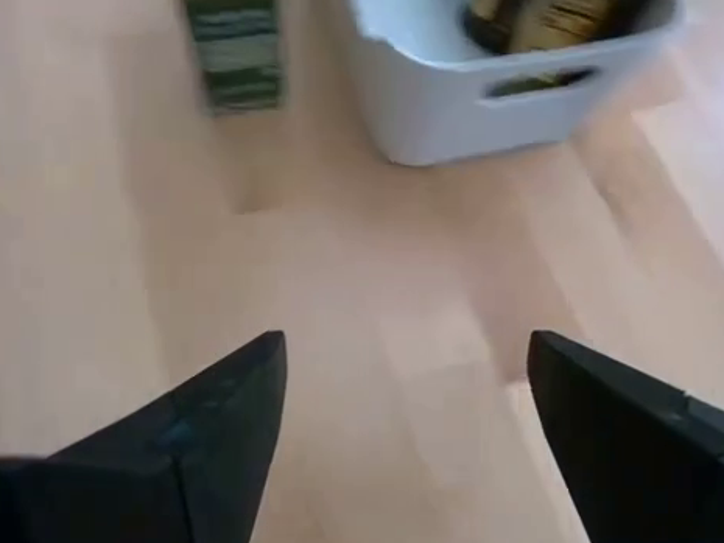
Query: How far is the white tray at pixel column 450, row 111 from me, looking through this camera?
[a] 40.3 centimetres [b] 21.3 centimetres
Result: [b] 21.3 centimetres
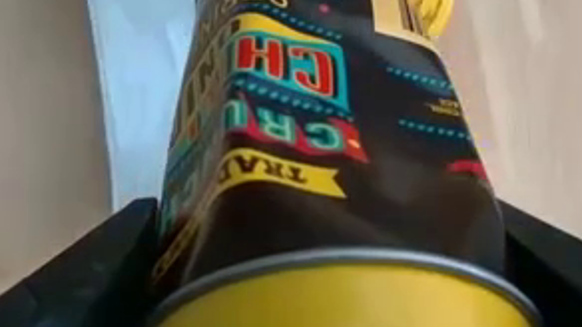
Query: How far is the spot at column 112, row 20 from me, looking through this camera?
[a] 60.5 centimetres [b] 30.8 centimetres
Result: [b] 30.8 centimetres
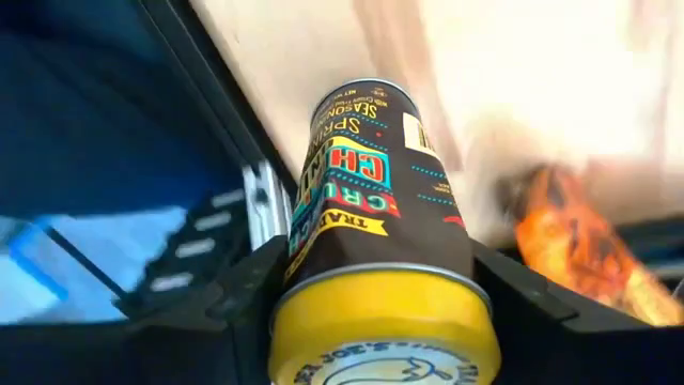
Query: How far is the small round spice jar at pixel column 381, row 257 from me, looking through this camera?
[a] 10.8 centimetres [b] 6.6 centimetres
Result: [b] 6.6 centimetres
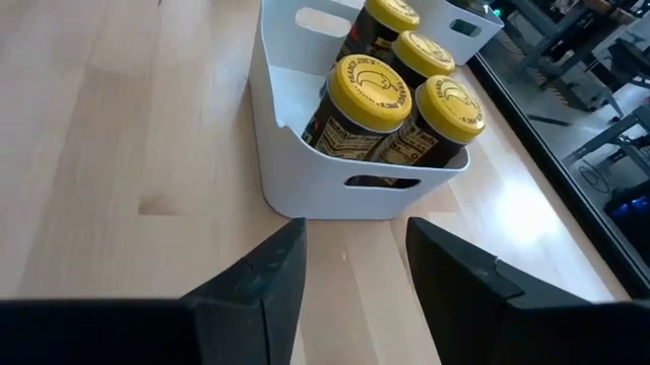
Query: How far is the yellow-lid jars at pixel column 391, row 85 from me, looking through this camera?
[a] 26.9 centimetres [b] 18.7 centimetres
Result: [b] 18.7 centimetres
